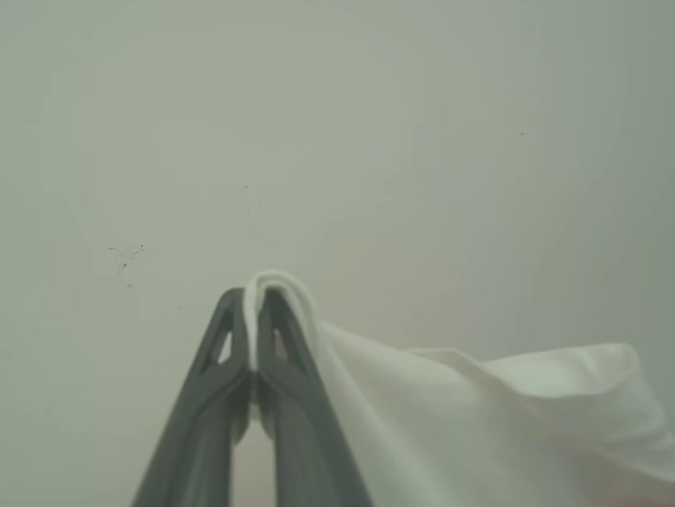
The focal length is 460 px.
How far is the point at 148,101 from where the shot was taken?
14.98 inches

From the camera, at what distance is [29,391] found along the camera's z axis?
371 millimetres

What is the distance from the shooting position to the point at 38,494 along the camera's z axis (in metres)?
0.372

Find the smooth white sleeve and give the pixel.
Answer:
[471, 434]

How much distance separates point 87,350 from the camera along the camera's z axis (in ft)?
1.293

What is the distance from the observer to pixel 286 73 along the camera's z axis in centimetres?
43.1

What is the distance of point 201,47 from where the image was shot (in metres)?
0.399

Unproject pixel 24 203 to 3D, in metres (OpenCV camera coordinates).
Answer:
(-0.253, -0.042, 0.345)

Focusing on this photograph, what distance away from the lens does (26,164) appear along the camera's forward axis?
1.139ft

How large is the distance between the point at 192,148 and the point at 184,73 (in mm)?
67

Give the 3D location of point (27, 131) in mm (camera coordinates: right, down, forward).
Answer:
(-253, -102, 349)

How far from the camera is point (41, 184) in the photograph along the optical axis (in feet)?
1.149
